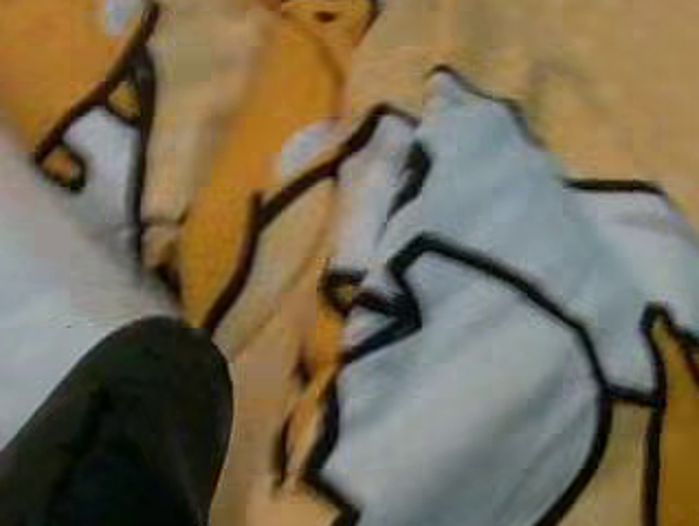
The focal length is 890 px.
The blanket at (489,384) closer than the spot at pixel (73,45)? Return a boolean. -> true
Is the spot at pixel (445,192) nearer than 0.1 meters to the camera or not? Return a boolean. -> false
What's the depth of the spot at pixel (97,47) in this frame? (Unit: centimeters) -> 33.9 centimeters
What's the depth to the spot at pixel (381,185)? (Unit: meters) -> 0.278 meters
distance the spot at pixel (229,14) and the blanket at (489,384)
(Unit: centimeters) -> 21.4 centimeters
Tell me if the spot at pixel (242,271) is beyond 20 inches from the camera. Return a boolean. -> false
